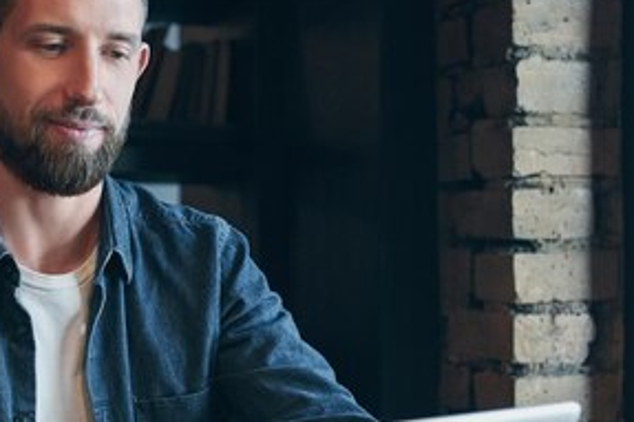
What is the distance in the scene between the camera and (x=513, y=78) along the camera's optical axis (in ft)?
7.37

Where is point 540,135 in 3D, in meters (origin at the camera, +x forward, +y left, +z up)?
(2.24, -0.36, 0.12)

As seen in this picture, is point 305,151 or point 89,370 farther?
point 305,151

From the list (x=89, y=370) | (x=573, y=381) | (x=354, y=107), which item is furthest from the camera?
(x=354, y=107)

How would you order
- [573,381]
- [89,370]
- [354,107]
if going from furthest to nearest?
1. [354,107]
2. [573,381]
3. [89,370]

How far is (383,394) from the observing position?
250cm

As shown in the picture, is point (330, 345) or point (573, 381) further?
point (330, 345)

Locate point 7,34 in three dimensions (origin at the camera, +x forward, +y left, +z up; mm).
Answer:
(1661, 374, 214)

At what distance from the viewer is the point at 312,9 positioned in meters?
2.91

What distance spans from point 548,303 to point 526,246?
0.33 ft

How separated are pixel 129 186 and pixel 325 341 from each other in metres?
1.02

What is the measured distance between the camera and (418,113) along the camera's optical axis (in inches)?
100

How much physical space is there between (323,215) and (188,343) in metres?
1.15

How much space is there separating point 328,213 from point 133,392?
119cm

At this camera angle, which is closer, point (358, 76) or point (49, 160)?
point (49, 160)

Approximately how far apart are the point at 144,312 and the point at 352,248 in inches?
40.3

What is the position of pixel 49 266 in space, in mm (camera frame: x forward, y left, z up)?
(1682, 330, -68)

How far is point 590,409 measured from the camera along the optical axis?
7.41ft

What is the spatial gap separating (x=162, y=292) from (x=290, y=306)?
4.20 feet

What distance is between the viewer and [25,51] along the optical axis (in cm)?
163

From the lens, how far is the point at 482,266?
235cm

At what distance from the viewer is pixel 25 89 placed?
5.41 feet

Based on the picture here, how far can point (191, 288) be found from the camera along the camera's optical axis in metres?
1.72
